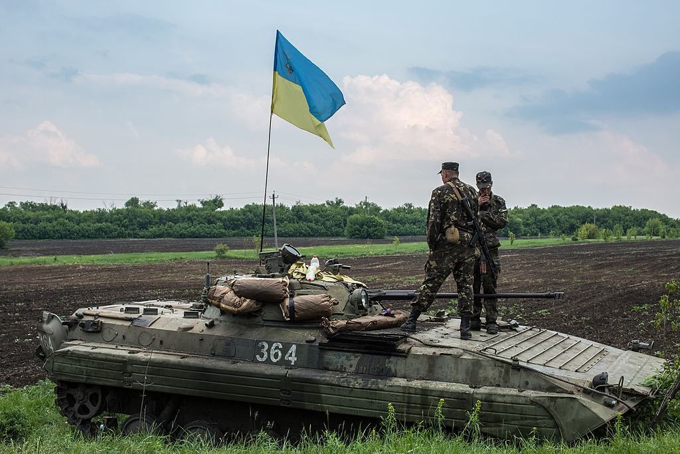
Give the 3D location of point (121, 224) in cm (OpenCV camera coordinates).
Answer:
(-2226, -27, 6844)

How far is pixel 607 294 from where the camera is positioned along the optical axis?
66.3ft

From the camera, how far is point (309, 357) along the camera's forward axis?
24.9ft

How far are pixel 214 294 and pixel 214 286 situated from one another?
0.29 m

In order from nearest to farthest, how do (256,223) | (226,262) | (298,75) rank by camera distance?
(298,75) < (226,262) < (256,223)

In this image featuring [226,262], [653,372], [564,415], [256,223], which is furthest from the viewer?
[256,223]

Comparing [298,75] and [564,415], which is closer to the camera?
[564,415]

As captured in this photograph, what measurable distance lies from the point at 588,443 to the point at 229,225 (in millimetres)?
65932

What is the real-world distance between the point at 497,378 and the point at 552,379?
524mm

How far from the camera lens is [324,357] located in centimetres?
753

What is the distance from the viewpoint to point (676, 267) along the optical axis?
1141 inches

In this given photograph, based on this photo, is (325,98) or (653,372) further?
(325,98)

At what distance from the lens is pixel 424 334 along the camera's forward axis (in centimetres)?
800

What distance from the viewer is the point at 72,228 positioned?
6494 centimetres

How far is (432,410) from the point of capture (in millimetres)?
6777

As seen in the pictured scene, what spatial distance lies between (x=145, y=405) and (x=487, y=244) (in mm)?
4917

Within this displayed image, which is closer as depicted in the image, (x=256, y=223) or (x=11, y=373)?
(x=11, y=373)

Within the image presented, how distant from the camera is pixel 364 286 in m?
9.04

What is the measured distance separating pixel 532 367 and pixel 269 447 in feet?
9.10

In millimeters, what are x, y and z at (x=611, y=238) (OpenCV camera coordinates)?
(25784, 1073, 63750)

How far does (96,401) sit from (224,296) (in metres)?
2.27

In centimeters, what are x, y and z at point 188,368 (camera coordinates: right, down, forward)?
(-178, 166, 789)

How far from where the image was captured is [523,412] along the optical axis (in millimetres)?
6422
